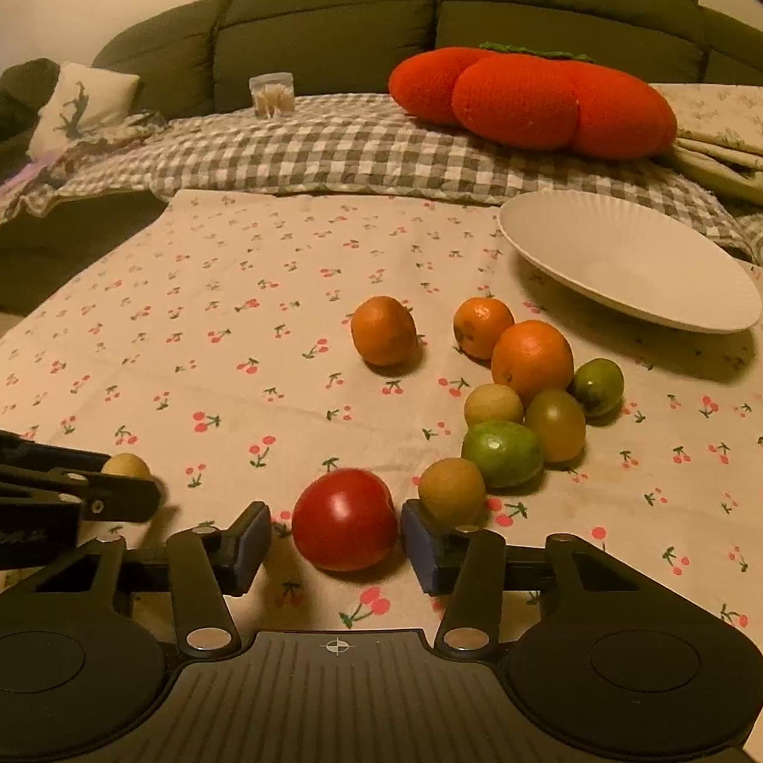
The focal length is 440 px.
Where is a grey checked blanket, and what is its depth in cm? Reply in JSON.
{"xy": [338, 156], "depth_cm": 42.1}
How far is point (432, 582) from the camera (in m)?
0.093
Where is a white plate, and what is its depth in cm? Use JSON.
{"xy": [626, 263], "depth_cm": 29.1}
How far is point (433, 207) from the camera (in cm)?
38.9
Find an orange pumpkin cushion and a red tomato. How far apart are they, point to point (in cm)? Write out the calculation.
Orange pumpkin cushion: pixel (532, 97), depth ≈ 31.0 cm
Red tomato: pixel (344, 518), depth ≈ 14.1 cm
Difference in the image plane ≈ 37.4 cm
Depth difference = 31.0 - 14.1 = 16.9 cm
Straight-line distance = √(difference in the image plane² + depth difference²) = √(37.4² + 16.9²) = 41.0 cm
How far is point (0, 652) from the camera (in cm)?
4.2
